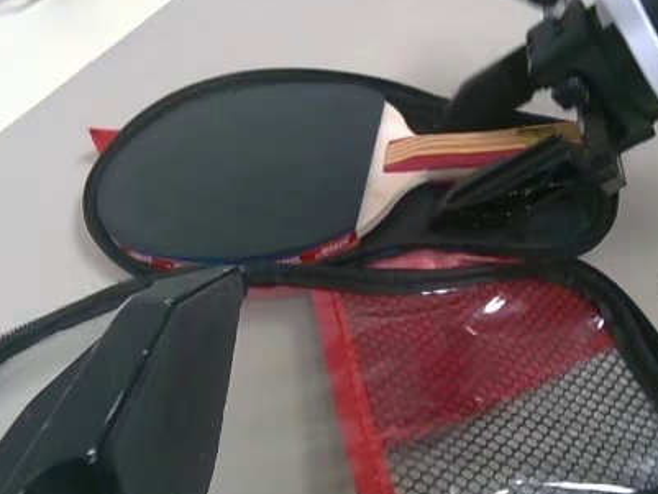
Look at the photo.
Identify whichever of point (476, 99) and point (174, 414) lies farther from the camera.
Point (476, 99).

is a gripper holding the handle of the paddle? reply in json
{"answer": true}

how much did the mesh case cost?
can't tell from the photo

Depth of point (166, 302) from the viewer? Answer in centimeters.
8.0cm.

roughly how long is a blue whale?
around 25 to 30 metres

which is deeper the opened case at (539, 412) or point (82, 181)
Point (82, 181).

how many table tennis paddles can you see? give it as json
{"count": 1}

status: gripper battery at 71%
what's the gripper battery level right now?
the gripper battery is at 71%.

